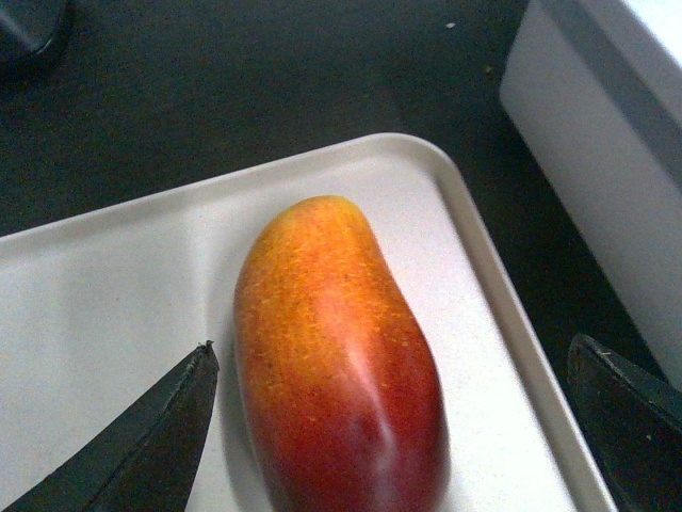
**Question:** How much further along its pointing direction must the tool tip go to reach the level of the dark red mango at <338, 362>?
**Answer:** 1.0 centimeters forward.

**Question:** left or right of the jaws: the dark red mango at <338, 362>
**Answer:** Easy: left.

